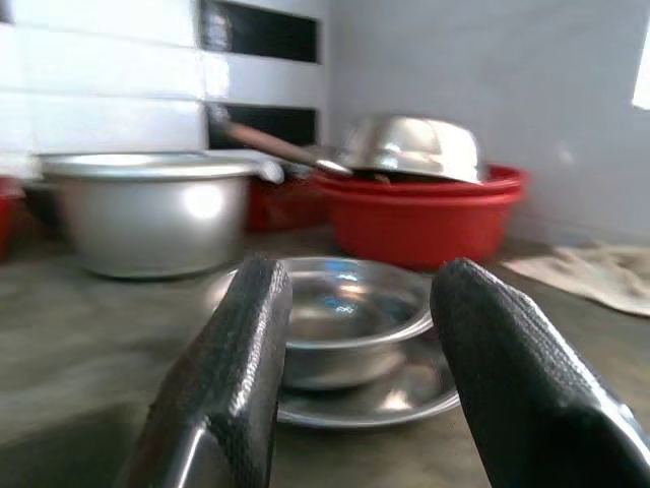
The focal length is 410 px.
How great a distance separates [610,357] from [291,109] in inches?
30.18

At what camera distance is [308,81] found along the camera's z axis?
922mm

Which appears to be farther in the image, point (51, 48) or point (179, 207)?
point (51, 48)

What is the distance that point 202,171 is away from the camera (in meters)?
0.41

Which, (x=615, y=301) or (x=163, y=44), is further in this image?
(x=163, y=44)

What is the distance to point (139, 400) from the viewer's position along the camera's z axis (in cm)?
25.4

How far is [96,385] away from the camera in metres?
0.27

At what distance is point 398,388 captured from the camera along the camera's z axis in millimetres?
261

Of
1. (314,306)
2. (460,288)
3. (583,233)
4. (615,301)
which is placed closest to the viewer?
(460,288)

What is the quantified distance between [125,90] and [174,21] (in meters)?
0.16

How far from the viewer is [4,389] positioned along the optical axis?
0.859 feet

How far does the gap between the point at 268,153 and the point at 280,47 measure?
58.7 centimetres

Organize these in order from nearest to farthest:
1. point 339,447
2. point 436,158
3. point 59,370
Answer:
point 339,447 < point 59,370 < point 436,158

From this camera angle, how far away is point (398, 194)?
0.46 metres

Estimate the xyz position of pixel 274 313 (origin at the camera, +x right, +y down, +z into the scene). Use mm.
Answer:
(-10, 14, 77)

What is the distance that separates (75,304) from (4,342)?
72mm

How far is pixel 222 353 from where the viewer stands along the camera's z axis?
0.06 meters

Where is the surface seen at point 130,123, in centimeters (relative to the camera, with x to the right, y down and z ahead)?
(-35.6, -20.9, 74.4)

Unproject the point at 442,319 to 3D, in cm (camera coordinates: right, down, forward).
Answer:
(2.7, 1.9, 9.5)

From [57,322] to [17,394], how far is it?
4.13 inches

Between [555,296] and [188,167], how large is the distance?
1.298 feet

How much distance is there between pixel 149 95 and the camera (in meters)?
0.75

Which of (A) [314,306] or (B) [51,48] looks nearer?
(A) [314,306]
